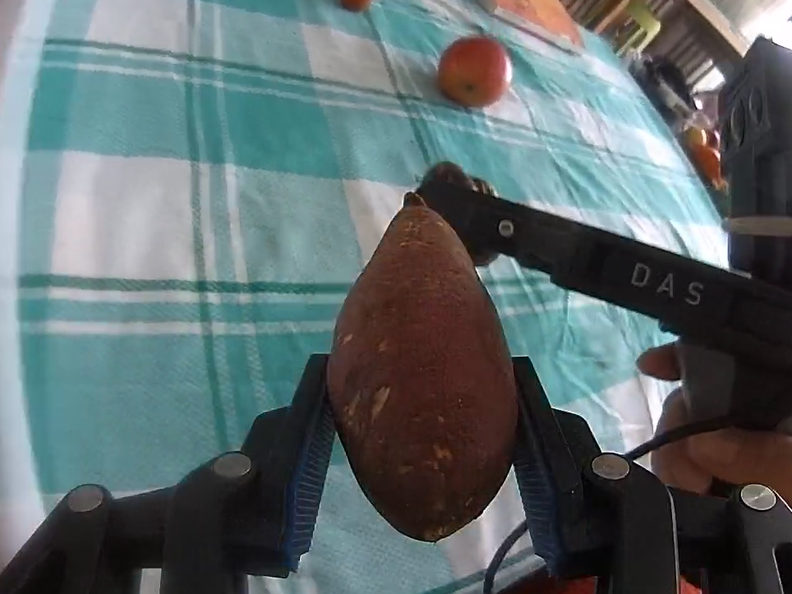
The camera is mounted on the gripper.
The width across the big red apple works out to 7 cm.
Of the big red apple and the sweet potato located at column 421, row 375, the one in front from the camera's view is the sweet potato.
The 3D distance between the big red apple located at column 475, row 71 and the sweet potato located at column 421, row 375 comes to 38 cm.
